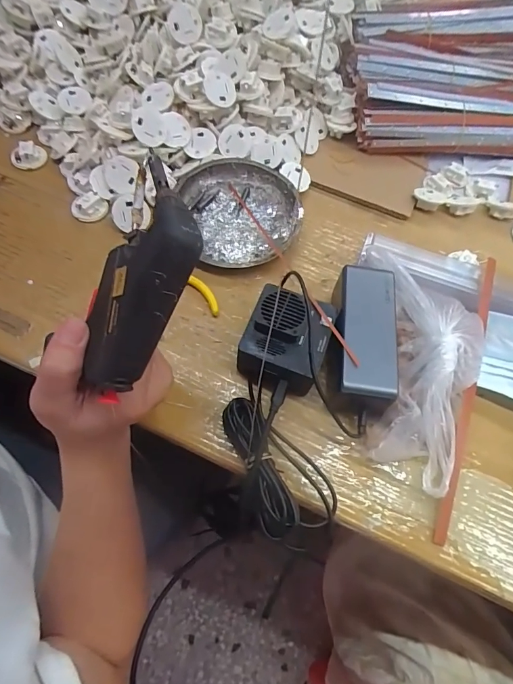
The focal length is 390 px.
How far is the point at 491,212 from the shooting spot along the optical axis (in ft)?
1.536

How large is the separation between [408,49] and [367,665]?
2.731 feet

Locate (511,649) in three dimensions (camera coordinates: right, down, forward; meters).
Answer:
(0.299, 0.360, 0.455)

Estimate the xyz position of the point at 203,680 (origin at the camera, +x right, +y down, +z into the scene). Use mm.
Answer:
(-118, 754, 865)

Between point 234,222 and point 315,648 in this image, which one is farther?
point 315,648

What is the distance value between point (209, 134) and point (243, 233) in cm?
12.8

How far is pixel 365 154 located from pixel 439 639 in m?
0.610

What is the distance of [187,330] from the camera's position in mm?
382

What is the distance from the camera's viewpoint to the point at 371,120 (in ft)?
1.552

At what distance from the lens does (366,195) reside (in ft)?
1.535

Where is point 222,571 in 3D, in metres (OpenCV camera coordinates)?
(-0.085, 0.569, 0.962)

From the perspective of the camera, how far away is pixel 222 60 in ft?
1.477

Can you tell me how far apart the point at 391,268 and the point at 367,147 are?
22.0 cm

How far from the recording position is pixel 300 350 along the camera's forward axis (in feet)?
1.104

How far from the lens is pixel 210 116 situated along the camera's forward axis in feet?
1.467

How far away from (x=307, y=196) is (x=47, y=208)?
299 millimetres

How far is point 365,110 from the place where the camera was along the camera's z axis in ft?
1.549

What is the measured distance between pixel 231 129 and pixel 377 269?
242mm

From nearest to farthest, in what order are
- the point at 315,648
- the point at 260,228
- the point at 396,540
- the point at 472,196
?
1. the point at 396,540
2. the point at 260,228
3. the point at 472,196
4. the point at 315,648

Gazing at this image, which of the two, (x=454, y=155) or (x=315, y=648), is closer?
(x=454, y=155)

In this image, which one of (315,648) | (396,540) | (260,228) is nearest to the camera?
(396,540)

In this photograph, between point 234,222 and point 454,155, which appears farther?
point 454,155

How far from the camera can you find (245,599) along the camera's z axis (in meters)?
0.938
